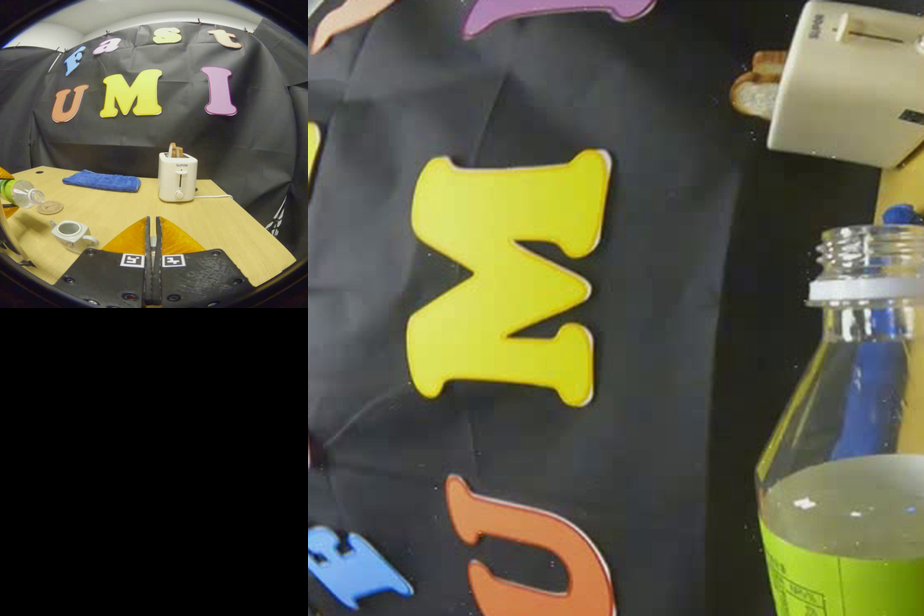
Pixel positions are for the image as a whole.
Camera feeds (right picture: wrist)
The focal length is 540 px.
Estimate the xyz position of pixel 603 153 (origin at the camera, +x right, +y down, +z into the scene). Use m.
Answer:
(-0.036, -0.223, 0.672)

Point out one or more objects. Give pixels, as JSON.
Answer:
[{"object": "water bottle", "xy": [890, 592]}]

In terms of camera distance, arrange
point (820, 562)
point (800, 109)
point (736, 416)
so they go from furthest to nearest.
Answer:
point (736, 416)
point (800, 109)
point (820, 562)

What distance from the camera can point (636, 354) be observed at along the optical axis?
0.653 meters

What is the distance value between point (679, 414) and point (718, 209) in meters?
0.287

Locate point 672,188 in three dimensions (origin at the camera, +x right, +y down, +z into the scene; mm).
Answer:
(59, -168, 654)

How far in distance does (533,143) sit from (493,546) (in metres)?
0.632

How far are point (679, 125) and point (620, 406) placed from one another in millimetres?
402

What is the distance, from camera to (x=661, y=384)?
2.118 ft

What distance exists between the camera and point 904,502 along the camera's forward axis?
0.248ft

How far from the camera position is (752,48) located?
61.1 centimetres

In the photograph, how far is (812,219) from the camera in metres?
0.611

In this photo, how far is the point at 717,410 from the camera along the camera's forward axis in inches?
24.72

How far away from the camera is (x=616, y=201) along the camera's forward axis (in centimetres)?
66.3

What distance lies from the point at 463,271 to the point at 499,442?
0.863ft

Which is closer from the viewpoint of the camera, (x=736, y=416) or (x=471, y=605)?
(x=736, y=416)

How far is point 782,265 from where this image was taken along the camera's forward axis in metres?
0.616

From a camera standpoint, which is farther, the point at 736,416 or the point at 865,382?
the point at 736,416
